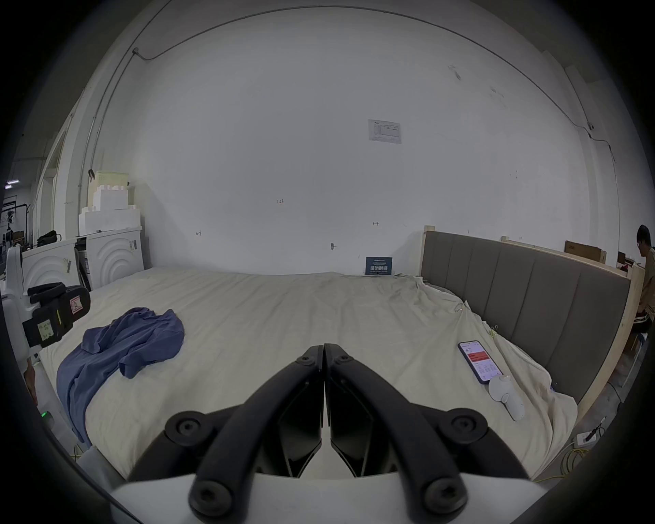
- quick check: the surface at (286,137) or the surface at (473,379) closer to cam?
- The surface at (473,379)
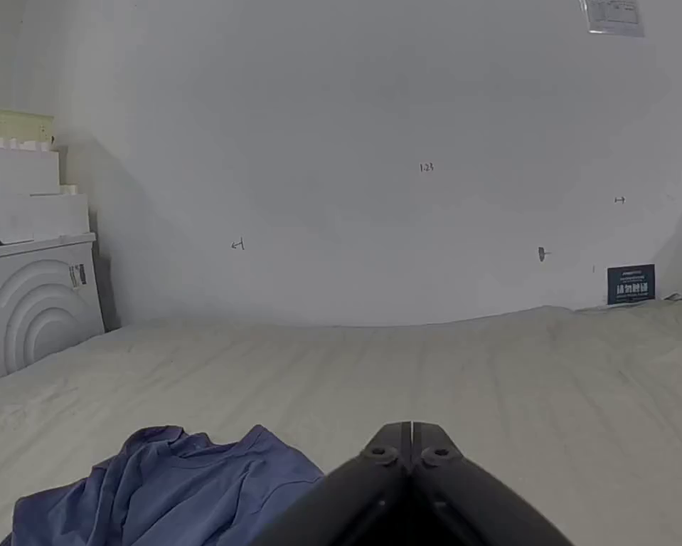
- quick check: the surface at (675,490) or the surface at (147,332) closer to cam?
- The surface at (675,490)
